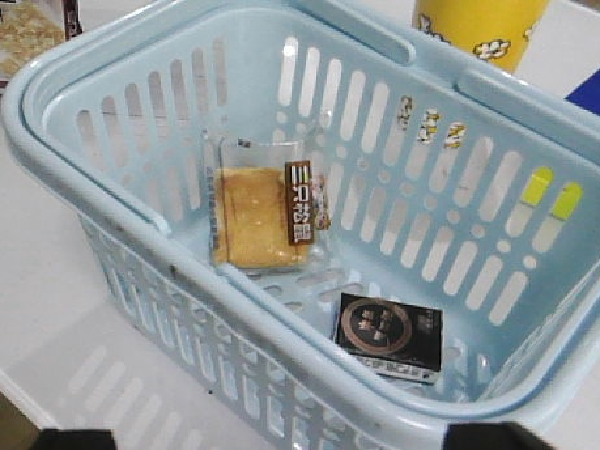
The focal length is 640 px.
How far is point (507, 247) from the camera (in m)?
0.416
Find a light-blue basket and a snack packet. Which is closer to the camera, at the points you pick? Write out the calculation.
Light-blue basket: at (493, 206), depth: about 40.5 cm
Snack packet: at (266, 190), depth: about 46.5 cm
Comparison: 40.5 < 46.5
Closer to the camera: light-blue basket
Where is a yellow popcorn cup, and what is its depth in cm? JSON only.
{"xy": [493, 29], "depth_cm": 50.6}
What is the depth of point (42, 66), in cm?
35.1
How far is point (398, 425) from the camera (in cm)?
23.5
